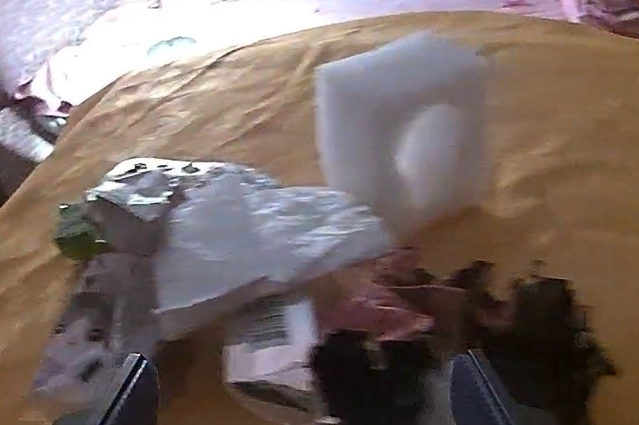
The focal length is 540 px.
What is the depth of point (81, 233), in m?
0.248
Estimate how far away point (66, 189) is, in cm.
33.0
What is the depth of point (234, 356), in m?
0.167
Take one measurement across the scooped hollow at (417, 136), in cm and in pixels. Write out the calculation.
Physical size ≈ 7.4 cm
Endpoints: (317, 139), (487, 134)
Size in pixels = sqrt((487 - 317)^2 + (139 - 134)^2) = 170 px
